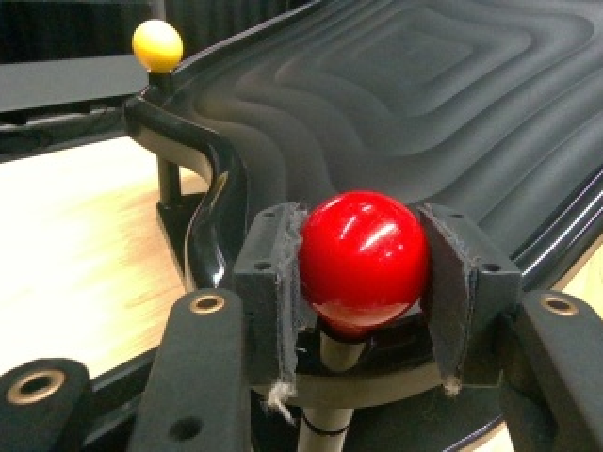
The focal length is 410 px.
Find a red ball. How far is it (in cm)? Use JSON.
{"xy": [362, 253], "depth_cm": 8.5}
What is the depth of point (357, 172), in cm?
18.3
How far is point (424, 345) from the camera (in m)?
0.13
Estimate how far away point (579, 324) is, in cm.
6.5
